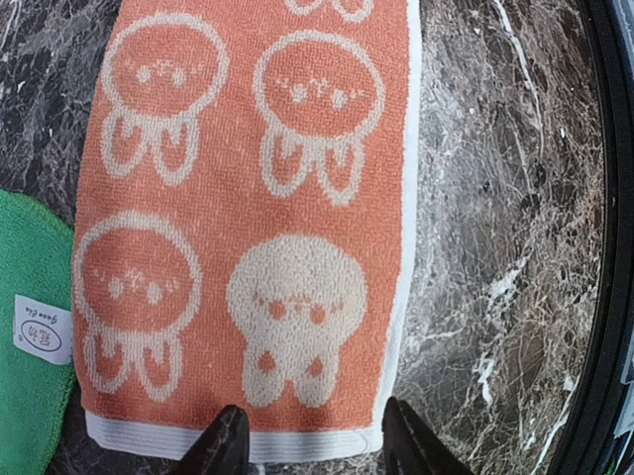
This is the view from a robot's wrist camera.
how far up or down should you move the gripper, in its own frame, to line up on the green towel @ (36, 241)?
4.2 centimeters up.
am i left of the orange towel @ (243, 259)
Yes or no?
No.
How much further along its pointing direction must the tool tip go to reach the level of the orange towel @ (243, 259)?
Approximately 3.9 centimeters.
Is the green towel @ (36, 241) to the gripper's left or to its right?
Left.
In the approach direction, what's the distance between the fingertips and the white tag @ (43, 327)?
Approximately 2.0 centimeters.
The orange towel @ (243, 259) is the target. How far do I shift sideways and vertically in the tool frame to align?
2.5 centimeters to the left, then 3.4 centimeters up.
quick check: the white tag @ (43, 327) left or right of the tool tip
Left.
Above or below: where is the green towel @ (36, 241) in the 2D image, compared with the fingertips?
Above.
